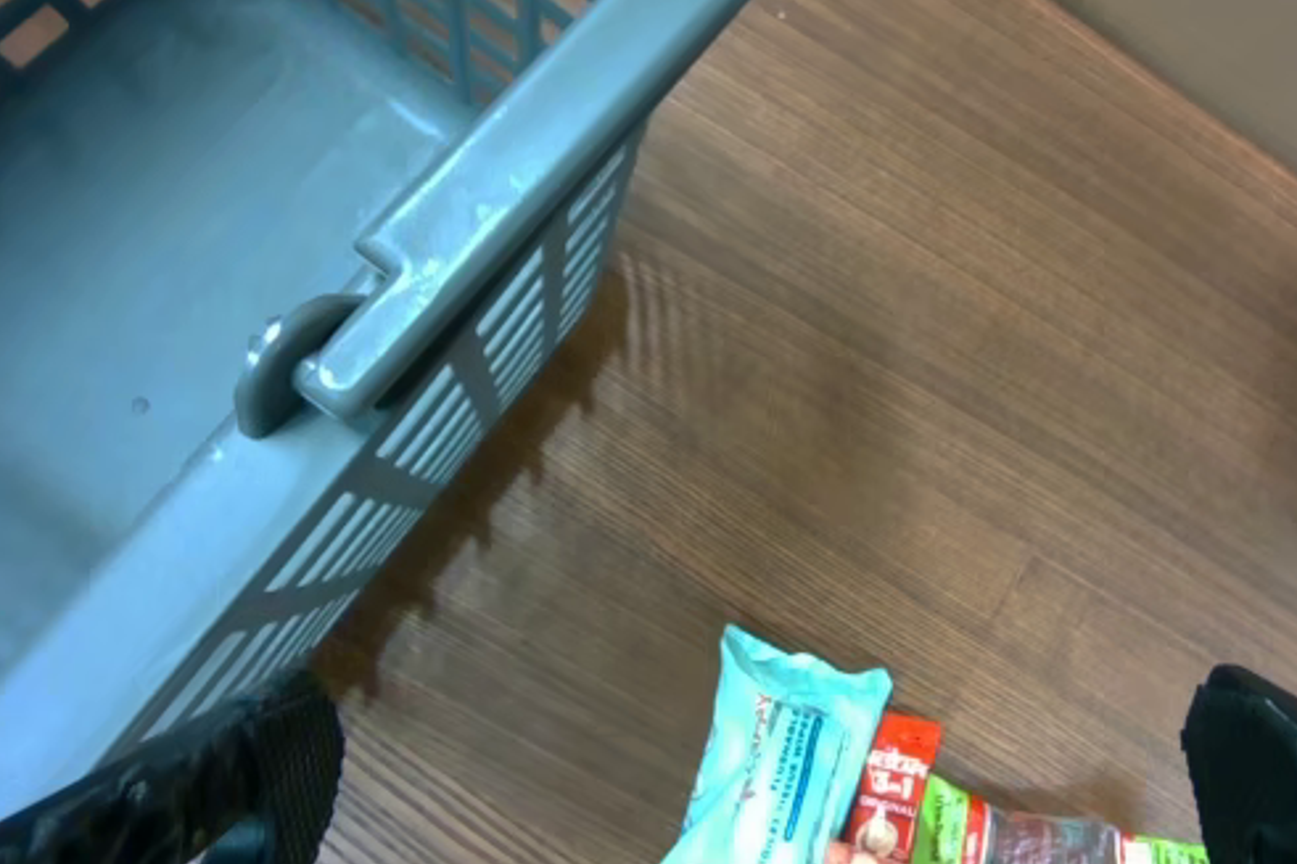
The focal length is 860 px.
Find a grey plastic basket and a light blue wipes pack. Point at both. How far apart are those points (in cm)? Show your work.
Grey plastic basket: pixel (212, 133), depth: about 36.5 cm
Light blue wipes pack: pixel (799, 712), depth: about 37.0 cm
Gap in the image plane: about 35.4 cm
Depth gap = 37.0 - 36.5 = 0.5 cm
Total distance = sqrt(gap in the image plane^2 + depth gap^2) = sqrt(35.4^2 + 0.5^2) = 35.4 cm
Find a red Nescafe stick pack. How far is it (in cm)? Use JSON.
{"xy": [904, 749], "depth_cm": 38.2}
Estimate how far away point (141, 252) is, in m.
0.351
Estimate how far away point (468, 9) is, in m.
0.319
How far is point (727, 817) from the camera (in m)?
0.344
